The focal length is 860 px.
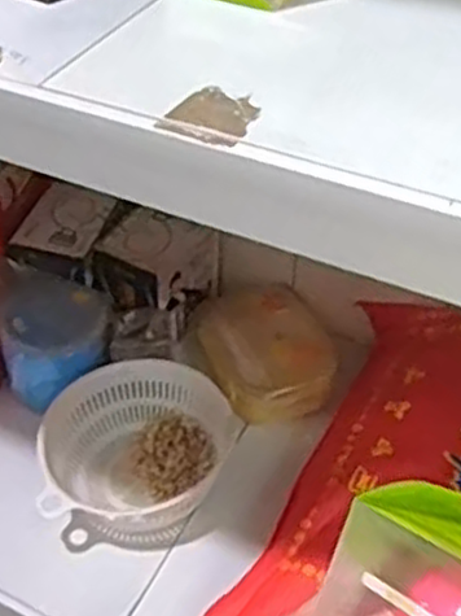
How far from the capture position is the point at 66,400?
93.6 cm

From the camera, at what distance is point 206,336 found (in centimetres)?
106.9

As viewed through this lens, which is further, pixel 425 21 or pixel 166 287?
pixel 166 287

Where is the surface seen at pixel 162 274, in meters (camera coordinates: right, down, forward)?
(-0.083, -0.042, 1.043)

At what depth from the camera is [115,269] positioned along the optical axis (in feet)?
3.437

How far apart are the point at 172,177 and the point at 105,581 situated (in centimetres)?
57.6

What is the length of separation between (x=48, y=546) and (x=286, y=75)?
0.628 m

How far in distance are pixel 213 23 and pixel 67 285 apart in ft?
1.853

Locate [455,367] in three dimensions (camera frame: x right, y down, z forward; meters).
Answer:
(0.239, 0.062, 0.939)

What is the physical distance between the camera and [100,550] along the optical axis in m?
0.906

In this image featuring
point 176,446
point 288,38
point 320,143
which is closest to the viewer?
point 320,143

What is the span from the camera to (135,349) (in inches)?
39.01

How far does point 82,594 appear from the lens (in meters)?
0.902

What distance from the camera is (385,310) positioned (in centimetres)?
105.1

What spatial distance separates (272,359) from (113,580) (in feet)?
0.948

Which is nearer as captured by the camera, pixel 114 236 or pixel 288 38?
pixel 288 38

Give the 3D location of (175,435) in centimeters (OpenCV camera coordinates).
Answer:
(-6.2, 13.9, 97.1)

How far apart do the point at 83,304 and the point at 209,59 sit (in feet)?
1.877

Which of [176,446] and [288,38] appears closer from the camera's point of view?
[288,38]

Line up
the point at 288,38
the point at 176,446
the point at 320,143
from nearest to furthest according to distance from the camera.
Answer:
the point at 320,143 < the point at 288,38 < the point at 176,446

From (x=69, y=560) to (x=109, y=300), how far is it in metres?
0.291

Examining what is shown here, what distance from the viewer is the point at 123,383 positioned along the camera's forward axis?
38.34 inches

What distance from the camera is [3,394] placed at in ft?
3.253
